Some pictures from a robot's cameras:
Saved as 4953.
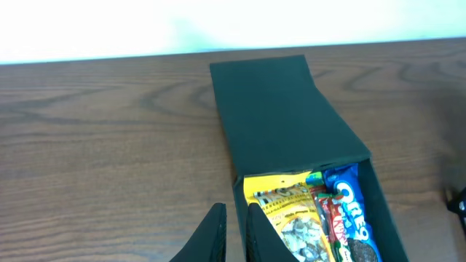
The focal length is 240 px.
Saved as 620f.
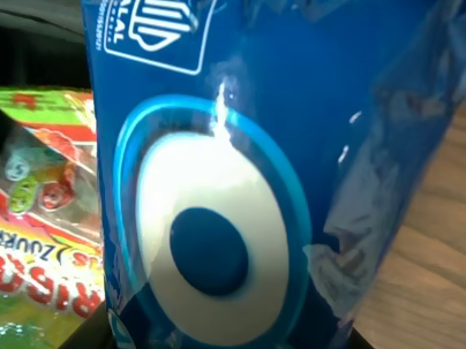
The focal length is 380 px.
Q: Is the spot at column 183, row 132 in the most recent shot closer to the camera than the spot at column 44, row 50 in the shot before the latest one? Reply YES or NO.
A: YES
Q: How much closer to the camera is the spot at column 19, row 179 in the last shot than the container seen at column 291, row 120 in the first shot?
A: 20.2 centimetres
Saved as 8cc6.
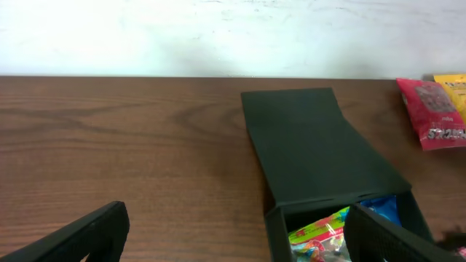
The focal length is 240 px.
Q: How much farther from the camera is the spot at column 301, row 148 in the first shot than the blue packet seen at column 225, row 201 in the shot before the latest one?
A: 29.2 centimetres
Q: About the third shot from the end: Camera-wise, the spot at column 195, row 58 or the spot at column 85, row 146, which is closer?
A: The spot at column 85, row 146
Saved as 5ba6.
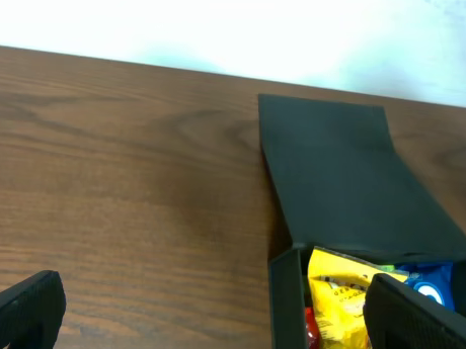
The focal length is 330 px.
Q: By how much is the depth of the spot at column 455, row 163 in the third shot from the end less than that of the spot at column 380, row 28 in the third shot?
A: 27.6 centimetres
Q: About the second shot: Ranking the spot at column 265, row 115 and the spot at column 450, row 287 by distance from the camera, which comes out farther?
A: The spot at column 450, row 287
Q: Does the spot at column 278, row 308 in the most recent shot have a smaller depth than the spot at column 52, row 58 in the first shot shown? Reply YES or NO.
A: YES
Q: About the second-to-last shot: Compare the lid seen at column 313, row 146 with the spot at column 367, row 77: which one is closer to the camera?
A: The lid seen at column 313, row 146
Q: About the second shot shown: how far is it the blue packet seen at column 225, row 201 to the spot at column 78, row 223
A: 15.2 centimetres
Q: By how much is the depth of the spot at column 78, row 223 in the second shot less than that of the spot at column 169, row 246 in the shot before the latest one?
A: 14.8 centimetres
